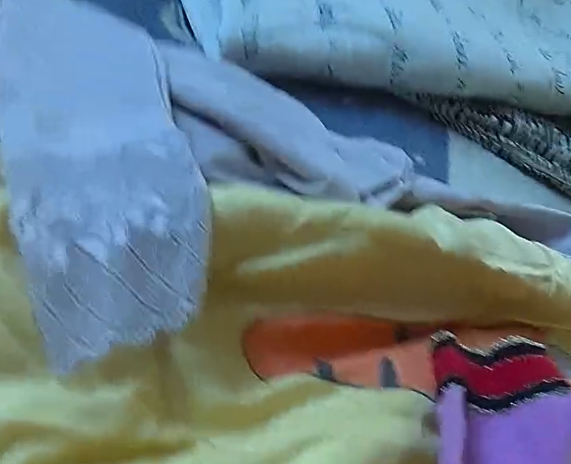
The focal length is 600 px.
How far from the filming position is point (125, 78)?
301 millimetres

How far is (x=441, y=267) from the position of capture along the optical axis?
0.253 metres

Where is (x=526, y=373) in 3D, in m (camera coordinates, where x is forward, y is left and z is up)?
(0.233, -0.101, -0.058)

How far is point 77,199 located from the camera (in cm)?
21.6

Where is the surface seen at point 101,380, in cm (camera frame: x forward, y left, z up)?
(18.4, 6.1, -4.5)

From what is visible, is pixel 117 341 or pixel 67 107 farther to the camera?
pixel 67 107

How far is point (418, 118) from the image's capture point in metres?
0.527

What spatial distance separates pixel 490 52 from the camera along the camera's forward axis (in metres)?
0.541

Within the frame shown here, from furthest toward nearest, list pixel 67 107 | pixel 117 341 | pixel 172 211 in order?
pixel 67 107 > pixel 172 211 > pixel 117 341

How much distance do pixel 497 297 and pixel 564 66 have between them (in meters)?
0.443

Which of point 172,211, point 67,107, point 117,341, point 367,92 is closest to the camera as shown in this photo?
point 117,341

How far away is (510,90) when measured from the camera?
21.50 inches

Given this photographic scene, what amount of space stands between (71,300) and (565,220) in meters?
0.361

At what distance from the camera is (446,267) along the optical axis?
0.255 meters

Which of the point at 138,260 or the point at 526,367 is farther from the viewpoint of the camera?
the point at 526,367

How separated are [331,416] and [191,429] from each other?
5.0cm

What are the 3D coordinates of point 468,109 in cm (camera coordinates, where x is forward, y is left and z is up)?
(53.9, -16.5, 11.9)

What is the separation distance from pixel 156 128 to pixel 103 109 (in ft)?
0.099

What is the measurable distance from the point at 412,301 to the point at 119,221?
0.129m

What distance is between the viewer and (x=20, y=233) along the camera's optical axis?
0.198 m

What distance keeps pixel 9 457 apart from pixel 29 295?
54 millimetres

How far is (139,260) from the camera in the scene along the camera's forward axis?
8.04 inches

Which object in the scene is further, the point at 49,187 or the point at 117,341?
the point at 49,187
